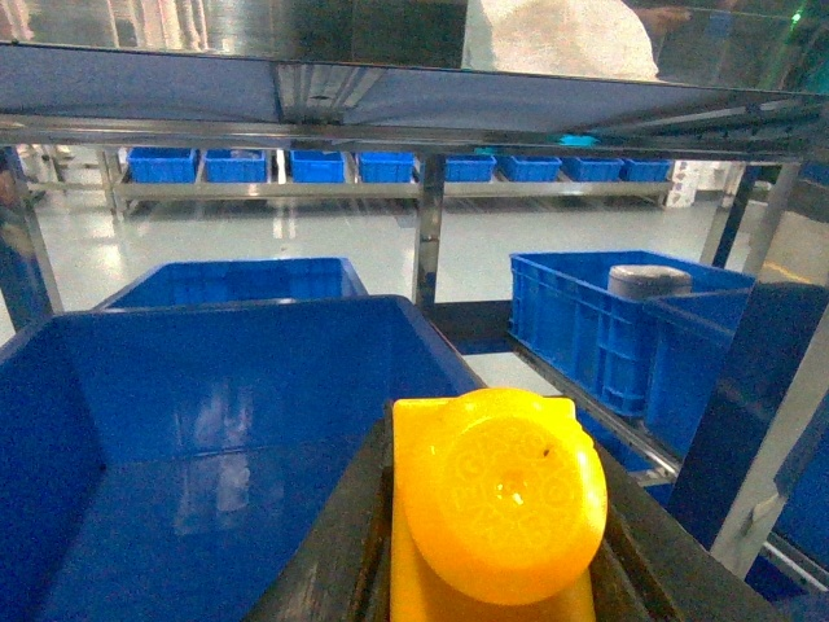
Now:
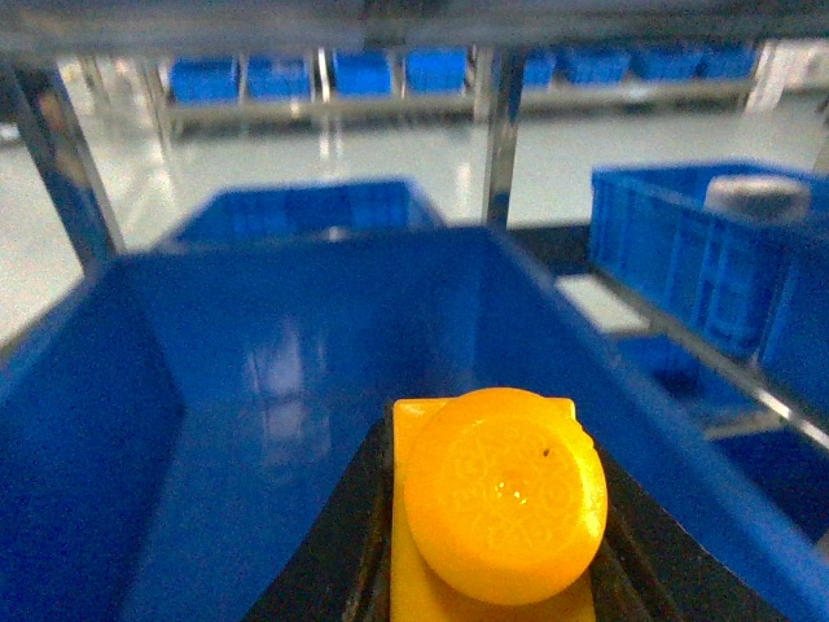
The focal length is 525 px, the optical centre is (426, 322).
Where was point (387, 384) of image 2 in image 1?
[307, 440]
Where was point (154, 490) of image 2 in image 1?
[64, 542]
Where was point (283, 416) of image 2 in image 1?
[203, 471]
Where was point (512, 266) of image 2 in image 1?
[413, 331]
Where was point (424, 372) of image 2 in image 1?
[342, 431]
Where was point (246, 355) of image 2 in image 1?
[172, 413]
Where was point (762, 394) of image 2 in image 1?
[651, 450]
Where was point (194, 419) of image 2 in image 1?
[115, 475]
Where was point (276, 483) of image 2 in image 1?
[189, 534]
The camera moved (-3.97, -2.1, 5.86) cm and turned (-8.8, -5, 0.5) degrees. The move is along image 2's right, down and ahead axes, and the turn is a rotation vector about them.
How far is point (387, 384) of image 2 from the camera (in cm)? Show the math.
Same point in image 1: (307, 440)
Lens distortion: small
Without the rotation = (307, 440) rotated by (8.8, 5, -0.5) degrees = (357, 357)
Parallax in x = 357 - 387 = -30 px
Pixels from centre = 357 - 426 = -69 px
Depth = (focal length × move right - pixels from centre × move ahead) / parallax = (525 × (-3.97) - (-69) × 5.86) / (-30) = (-2084.25 - (-404.34)) / (-30) = -1679.91 / (-30) = 56.0 cm
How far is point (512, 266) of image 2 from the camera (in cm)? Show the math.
Same point in image 1: (413, 331)
Lens distortion: small
Without the rotation = (413, 331) rotated by (8.8, 5, -0.5) degrees = (459, 250)
Parallax in x = 459 - 512 = -53 px
Pixels from centre = 459 - 426 = 33 px
Depth = (focal length × move right - pixels from centre × move ahead) / parallax = (525 × (-3.97) - 33 × 5.86) / (-53) = (-2084.25 - 193.38) / (-53) = -2277.63 / (-53) = 43.0 cm
